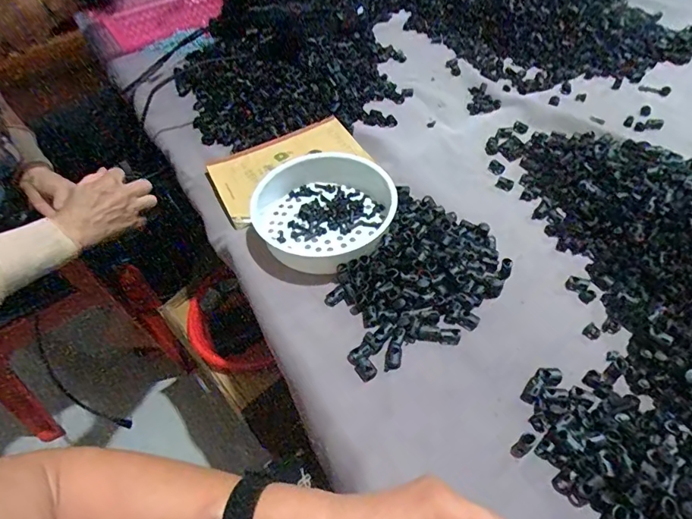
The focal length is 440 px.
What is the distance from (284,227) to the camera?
0.532 meters

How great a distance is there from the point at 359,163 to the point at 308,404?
280mm

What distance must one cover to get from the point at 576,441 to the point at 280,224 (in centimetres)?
37.0

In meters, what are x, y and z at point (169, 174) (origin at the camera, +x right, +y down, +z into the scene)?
(-0.269, -0.130, 0.673)

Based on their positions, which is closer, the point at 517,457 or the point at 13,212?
the point at 517,457

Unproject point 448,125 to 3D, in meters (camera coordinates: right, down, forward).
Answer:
(0.153, -0.200, 0.659)

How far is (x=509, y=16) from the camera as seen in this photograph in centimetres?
80.1

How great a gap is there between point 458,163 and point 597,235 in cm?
19.3

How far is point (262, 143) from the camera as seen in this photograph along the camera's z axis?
0.645 m

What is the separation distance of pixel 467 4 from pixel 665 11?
1.224 feet

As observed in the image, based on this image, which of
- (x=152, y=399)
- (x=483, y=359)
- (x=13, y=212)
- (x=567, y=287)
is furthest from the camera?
(x=152, y=399)

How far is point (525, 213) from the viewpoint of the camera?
1.730 ft

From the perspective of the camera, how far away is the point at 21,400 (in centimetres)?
87.1

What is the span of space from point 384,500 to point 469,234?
11.77 inches

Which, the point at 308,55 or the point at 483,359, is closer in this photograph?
the point at 483,359

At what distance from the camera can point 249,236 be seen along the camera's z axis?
514mm

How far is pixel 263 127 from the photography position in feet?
2.147

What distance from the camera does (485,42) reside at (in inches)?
31.15

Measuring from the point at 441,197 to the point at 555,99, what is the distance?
272 mm

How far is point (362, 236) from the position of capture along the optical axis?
521 mm

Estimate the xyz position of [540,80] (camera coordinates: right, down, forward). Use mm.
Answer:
(313, -289, 711)

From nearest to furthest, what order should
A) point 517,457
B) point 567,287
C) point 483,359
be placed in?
point 517,457 → point 483,359 → point 567,287

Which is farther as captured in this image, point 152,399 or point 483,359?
point 152,399
